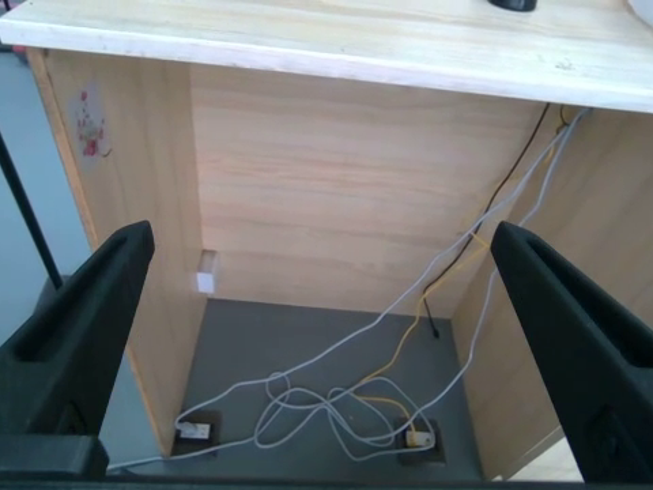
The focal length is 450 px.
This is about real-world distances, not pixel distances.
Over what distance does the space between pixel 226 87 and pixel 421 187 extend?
0.488 metres

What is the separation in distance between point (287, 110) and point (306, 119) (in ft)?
0.141

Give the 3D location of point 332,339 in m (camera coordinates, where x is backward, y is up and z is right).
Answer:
(-1.320, -0.274, 0.017)

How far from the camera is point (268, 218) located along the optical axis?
1.141 meters

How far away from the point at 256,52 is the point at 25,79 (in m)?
2.290

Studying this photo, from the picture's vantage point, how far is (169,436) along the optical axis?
1027 millimetres

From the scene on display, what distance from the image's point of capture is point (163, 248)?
0.803 metres

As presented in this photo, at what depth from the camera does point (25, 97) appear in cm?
199.2

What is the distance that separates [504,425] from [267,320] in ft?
2.175

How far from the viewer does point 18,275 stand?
4.398 ft

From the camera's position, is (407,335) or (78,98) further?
(407,335)

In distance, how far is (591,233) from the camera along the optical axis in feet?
2.815

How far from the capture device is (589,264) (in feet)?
2.803

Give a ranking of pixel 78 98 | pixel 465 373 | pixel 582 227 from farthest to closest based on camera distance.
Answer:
pixel 465 373 → pixel 582 227 → pixel 78 98

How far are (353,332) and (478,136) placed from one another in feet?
2.122

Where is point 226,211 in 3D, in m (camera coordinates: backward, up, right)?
(-1.124, 0.082, -0.248)

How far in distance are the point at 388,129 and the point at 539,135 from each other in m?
0.309

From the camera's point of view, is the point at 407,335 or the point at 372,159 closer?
the point at 372,159

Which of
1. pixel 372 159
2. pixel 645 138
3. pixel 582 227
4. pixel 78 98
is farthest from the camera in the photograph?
pixel 372 159

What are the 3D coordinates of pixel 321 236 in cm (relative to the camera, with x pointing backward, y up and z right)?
(-118.6, 2.2, -1.2)

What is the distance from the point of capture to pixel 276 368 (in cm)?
124.1

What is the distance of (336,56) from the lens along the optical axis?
0.342 metres

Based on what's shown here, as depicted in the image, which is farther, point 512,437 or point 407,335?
point 407,335
